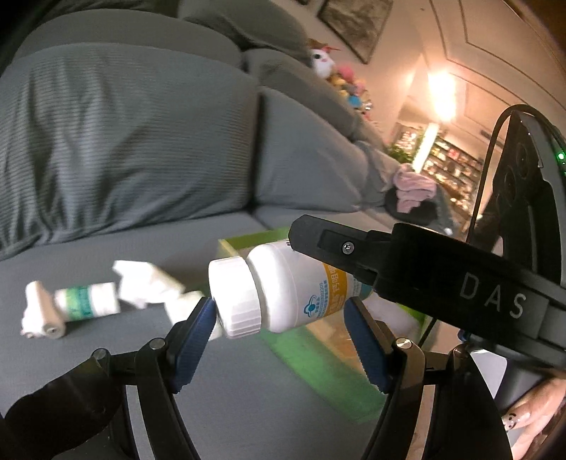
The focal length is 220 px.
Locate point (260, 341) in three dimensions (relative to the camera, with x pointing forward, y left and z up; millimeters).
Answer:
(239, 25, -116)

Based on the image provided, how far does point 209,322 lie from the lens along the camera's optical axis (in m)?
0.096

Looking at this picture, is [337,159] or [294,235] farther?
[337,159]

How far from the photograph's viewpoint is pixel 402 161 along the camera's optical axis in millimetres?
1621

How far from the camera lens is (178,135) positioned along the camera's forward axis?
0.978 ft

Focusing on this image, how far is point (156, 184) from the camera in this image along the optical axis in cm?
30.5

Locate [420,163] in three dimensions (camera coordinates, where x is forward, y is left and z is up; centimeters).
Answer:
(338.5, -266.4, 152.2)

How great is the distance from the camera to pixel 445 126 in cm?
287.4

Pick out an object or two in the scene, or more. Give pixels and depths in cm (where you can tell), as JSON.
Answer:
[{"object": "green-labelled bottle", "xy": [88, 301]}, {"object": "white packet", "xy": [149, 287], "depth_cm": 18.5}, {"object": "white bottle", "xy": [287, 294], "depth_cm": 10.2}, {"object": "grey sofa seat", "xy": [106, 255], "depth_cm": 25.9}]

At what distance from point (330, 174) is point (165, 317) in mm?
621

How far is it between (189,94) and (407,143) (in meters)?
4.355

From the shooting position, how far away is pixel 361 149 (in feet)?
3.248

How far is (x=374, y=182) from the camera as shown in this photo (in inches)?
41.86

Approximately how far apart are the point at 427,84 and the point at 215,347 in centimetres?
436.0

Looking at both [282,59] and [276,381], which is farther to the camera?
[282,59]

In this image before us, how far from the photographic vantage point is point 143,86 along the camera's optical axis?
0.220 meters

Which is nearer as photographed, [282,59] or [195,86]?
[195,86]

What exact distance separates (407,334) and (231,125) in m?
0.480
